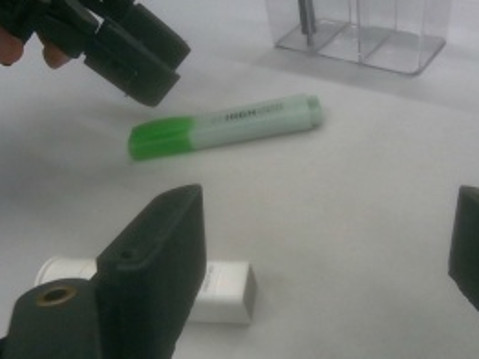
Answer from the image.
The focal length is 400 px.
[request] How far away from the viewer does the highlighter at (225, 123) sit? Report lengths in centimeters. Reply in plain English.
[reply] Somewhere near 24.9 cm.
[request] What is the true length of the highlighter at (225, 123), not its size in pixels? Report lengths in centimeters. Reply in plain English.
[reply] Probably 12.1 cm.
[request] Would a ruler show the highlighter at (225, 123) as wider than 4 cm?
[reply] nope
